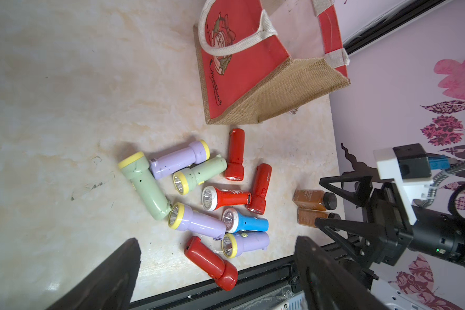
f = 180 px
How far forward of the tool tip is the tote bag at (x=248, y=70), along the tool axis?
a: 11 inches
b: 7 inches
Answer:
a
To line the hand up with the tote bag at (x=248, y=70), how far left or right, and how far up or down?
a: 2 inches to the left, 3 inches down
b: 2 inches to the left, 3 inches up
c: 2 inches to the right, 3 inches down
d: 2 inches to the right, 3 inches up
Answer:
d
